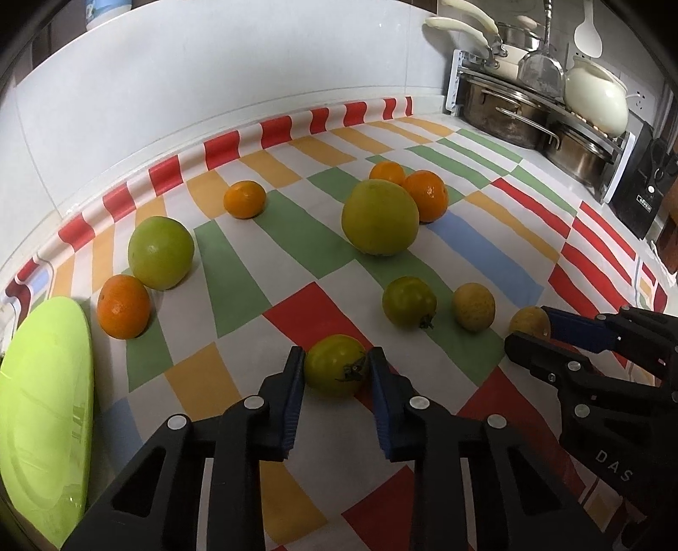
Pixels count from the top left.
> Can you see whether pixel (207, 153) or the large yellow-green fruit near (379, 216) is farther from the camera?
Pixel (207, 153).
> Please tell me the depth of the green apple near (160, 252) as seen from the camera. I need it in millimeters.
134 mm.
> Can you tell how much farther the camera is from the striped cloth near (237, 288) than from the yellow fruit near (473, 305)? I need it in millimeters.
33 mm.
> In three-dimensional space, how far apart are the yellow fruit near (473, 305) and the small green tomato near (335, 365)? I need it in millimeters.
80 mm.
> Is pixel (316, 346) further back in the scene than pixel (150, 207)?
No.
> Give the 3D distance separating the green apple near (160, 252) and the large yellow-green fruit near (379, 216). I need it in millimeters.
136 mm.
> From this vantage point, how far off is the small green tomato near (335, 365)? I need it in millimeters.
102 mm.
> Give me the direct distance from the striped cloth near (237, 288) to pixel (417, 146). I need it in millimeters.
295 mm.
